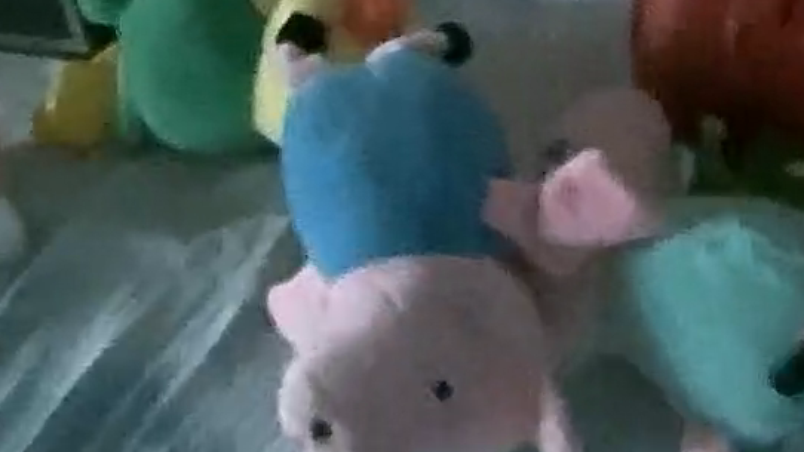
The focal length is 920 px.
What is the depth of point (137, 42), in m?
0.450
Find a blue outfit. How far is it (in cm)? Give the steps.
Location: (387, 157)
Edge pixels: (282, 176), (506, 145)
Apparent size = sqrt((506 - 282)^2 + (176 - 145)^2) = 226 px
Physical size: about 9.0 cm
Depth = focal length * physical size / apparent size = 920 * 9.0 / 226 = 36.6 cm
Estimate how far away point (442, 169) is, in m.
0.339
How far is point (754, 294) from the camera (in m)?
0.338
